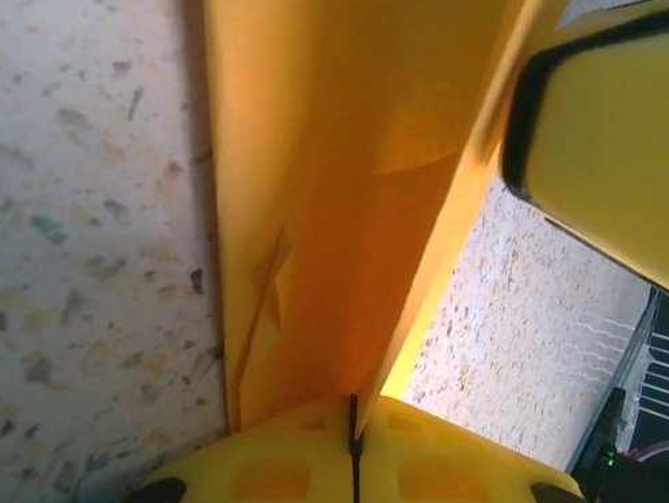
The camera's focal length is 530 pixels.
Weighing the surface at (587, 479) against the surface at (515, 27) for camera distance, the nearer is the surface at (515, 27).
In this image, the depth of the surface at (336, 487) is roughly 62 millimetres.
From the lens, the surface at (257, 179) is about 70 millimetres away.
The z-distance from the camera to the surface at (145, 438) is 68 millimetres.
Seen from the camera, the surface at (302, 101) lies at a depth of 72 millimetres.
